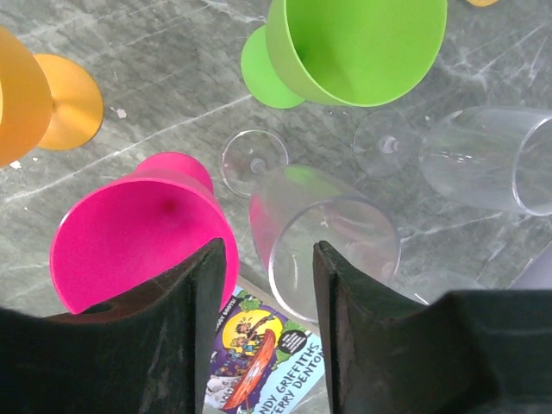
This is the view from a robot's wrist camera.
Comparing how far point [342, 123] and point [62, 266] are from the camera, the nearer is point [62, 266].
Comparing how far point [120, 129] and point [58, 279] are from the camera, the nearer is point [58, 279].
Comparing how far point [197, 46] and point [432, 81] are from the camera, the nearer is point [197, 46].
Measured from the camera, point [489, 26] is 35.1 cm away.
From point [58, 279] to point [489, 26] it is 43.5 cm.
